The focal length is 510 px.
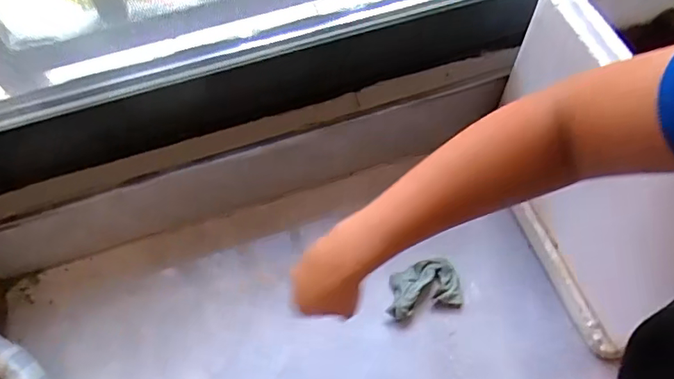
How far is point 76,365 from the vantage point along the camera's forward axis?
63.2 cm

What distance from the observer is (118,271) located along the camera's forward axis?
0.700m

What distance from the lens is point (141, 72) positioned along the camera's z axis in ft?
1.781

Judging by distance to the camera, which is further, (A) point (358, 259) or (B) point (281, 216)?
(B) point (281, 216)

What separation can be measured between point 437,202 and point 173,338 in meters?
0.433

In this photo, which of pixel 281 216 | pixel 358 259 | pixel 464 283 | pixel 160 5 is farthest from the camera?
pixel 281 216

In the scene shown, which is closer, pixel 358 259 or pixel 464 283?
pixel 358 259

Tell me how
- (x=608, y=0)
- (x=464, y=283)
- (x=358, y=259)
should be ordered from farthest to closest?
1. (x=464, y=283)
2. (x=608, y=0)
3. (x=358, y=259)

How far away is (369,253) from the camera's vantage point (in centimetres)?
40.0

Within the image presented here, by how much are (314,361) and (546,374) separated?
286 millimetres

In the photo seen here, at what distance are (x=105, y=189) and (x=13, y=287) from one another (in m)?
0.207

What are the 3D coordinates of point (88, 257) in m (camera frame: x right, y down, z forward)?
(-0.333, 0.091, 0.684)

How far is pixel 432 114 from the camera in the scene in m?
0.664

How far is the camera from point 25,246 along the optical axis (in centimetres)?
62.3

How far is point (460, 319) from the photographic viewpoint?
64.5 centimetres

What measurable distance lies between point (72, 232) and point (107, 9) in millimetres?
272

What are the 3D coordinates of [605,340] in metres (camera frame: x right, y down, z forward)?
(0.316, 0.178, 0.601)

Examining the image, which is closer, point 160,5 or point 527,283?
point 160,5

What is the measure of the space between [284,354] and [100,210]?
28.6 cm

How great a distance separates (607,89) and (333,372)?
443 millimetres

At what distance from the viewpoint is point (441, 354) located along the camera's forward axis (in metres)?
0.630

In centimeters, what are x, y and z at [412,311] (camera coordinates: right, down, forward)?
(9.4, 15.3, 63.8)

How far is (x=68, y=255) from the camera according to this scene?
66.8cm
